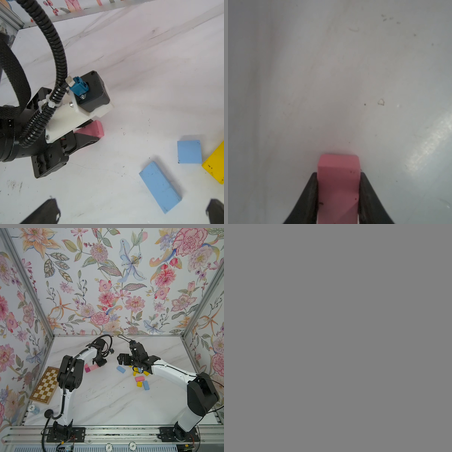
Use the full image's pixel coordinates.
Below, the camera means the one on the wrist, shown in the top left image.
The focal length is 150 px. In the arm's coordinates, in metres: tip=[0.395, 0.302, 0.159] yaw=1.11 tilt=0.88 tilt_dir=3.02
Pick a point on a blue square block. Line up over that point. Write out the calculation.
Blue square block: pixel (189, 152)
Going straight down, the gripper lands at: (168, 196)
Gap right in the image ~ 0.034 m
Gap up in the image ~ 0.054 m
Image right, in the arm's axes = (cos(yaw), sin(yaw)) = (cos(1.11), sin(1.11)) = (0.445, 0.896)
Image up, in the arm's axes = (-sin(yaw), cos(yaw)) = (-0.896, 0.445)
Move = gap right * image right + gap up * image up = 0.034 * (0.445, 0.896) + 0.054 * (-0.896, 0.445) = (-0.033, 0.054) m
Goal = tip + move = (0.395, 0.302) + (-0.033, 0.054) = (0.362, 0.356) m
Distance to move = sqrt((-0.033)**2 + 0.054**2) = 0.063 m
Lined up before moving (within 0.02 m)? 0.063 >= 0.02, so no
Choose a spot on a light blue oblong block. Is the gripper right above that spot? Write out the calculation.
Light blue oblong block: pixel (160, 187)
Going straight down, the gripper lands at: (168, 196)
Gap right in the image ~ -0.010 m
Gap up in the image ~ 0.011 m
Image right, in the arm's axes = (cos(yaw), sin(yaw)) = (cos(1.11), sin(1.11)) = (0.445, 0.896)
Image up, in the arm's axes = (-sin(yaw), cos(yaw)) = (-0.896, 0.445)
Move = gap right * image right + gap up * image up = -0.010 * (0.445, 0.896) + 0.011 * (-0.896, 0.445) = (-0.014, -0.004) m
Goal = tip + move = (0.395, 0.302) + (-0.014, -0.004) = (0.381, 0.298) m
Distance to move = sqrt((-0.014)**2 + (-0.004)**2) = 0.015 m
Lined up (within 0.02 m)? 0.015 < 0.02, so yes
